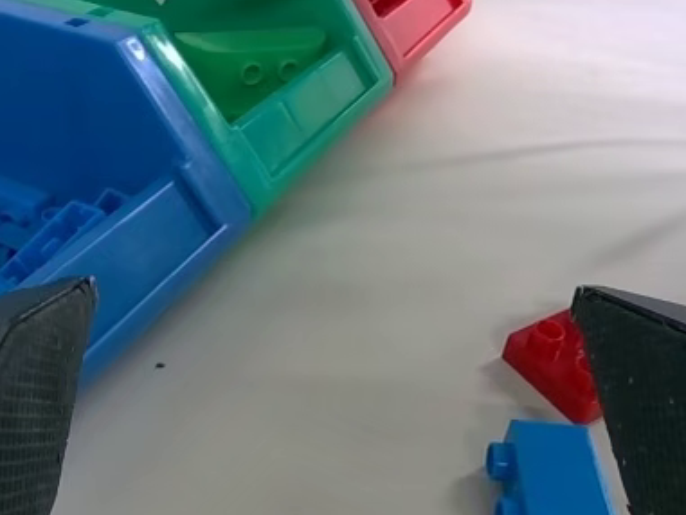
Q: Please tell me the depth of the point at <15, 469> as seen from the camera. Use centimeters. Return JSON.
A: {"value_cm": 6.9}
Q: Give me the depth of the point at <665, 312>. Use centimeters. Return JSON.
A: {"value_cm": 8.7}
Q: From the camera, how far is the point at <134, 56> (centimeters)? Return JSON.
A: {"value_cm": 19.7}
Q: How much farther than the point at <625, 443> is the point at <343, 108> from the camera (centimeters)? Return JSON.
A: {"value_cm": 18.7}
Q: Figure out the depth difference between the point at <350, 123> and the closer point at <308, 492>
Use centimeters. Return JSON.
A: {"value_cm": 9.6}
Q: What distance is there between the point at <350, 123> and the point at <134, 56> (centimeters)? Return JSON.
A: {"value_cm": 10.3}
